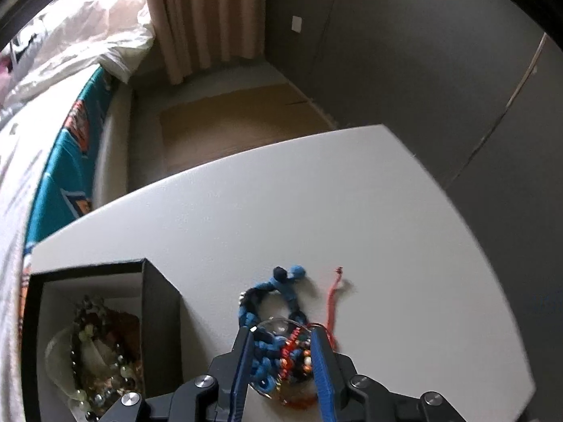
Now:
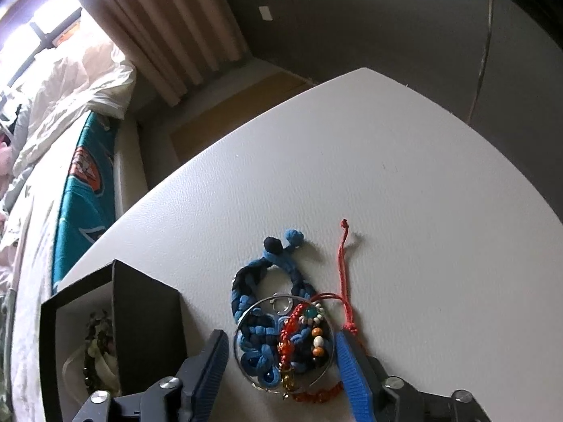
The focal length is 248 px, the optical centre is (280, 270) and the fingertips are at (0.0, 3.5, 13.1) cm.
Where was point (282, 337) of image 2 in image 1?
[284, 354]
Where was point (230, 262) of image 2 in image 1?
[234, 278]
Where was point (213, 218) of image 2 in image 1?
[221, 232]
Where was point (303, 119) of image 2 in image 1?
[316, 162]
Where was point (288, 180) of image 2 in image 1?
[295, 217]
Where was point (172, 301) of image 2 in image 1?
[175, 302]
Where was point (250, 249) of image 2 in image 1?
[254, 271]
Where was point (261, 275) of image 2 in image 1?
[263, 297]
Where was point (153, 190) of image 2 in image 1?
[158, 182]
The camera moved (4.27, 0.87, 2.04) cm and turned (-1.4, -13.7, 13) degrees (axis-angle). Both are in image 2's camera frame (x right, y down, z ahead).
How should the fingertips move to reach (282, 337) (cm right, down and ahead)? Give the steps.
Same point in image 1: (284, 354)
Lens distortion: small
Without the rotation = (284, 354) rotated by (1.4, 13.7, -13) degrees = (363, 341)
Disparity in x = 363 - 282 = 81 px
Pixels from centre = 363 - 280 = 83 px
Depth = (focal length × move right - pixels from centre × move ahead) / disparity = (248 × 4.27 - 83 × 2.04) / 81 = (1058.96 - 169.32) / 81 = 889.64 / 81 = 11.0 cm
Right of the camera = (x - centre x) × depth / focal length = (282 - 280) × 11.0 / 248 = 0.1 cm
Down from the camera = (y - centre y) × depth / focal length = (337 - 270) × 11.0 / 248 = 3.0 cm
From the fingertips = (right, down, depth) - fingertips = (0.1, 3.0, 11.0) - (0.0, 3.5, 13.1) = (0.1, -0.5, -2.1) cm
Would closing now pinch that exact spot? yes
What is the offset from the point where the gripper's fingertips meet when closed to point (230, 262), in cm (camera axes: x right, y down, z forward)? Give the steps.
Same point in image 1: (234, 278)
Lens distortion: small
Without the rotation = (234, 278) rotated by (1.4, 13.7, -13) degrees = (296, 275)
Disparity in x = 296 - 230 = 66 px
Pixels from centre = 296 - 280 = 16 px
Depth = (focal length × move right - pixels from centre × move ahead) / disparity = (248 × 4.27 - 16 × 2.04) / 66 = (1058.96 - 32.64) / 66 = 1026.32 / 66 = 15.6 cm
Right of the camera = (x - centre x) × depth / focal length = (230 - 280) × 15.6 / 248 = -3.1 cm
Down from the camera = (y - centre y) × depth / focal length = (262 - 270) × 15.6 / 248 = -0.5 cm
From the fingertips = (right, down, depth) - fingertips = (-3.1, -0.5, 15.6) - (0.0, 3.5, 13.1) = (-3.1, -4.0, 2.5) cm
Would closing now pinch that exact spot? no
